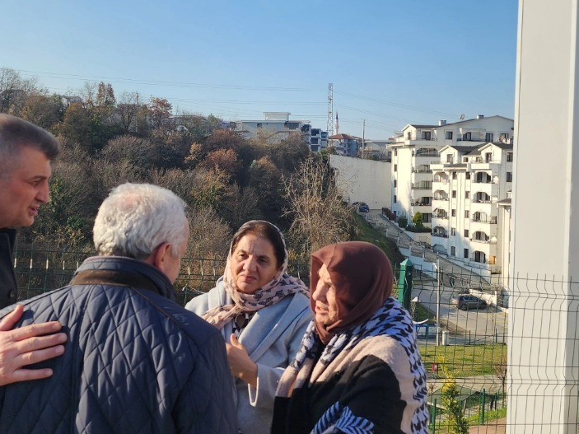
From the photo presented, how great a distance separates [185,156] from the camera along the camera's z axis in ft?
149

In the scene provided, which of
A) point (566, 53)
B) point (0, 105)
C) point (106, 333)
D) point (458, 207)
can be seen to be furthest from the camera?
point (458, 207)

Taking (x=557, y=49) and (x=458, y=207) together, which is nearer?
(x=557, y=49)

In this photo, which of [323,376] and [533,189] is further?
[533,189]

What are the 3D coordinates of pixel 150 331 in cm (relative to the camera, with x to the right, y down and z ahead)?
(-28, 24, 152)

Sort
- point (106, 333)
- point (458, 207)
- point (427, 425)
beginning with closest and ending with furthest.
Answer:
point (106, 333)
point (427, 425)
point (458, 207)

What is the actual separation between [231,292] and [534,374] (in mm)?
2467

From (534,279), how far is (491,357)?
556 mm

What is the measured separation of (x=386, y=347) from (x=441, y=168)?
6096 cm

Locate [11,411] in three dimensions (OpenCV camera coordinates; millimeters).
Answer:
(-582, 409, 1580)

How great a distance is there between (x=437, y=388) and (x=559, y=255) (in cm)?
195

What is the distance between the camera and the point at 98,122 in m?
44.6

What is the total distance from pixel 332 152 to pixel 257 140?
45.9ft

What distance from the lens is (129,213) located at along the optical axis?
169 cm

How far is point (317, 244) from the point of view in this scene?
29578 mm

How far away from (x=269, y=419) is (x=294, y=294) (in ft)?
1.54

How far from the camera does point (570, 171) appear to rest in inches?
170

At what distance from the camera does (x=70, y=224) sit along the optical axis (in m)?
29.2

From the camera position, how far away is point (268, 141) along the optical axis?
190ft

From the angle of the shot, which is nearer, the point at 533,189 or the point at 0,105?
the point at 533,189

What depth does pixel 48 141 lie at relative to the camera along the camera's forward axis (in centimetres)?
216

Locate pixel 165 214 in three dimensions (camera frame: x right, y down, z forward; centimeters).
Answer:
(-28, -1, 171)

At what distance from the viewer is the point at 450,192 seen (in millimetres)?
59871
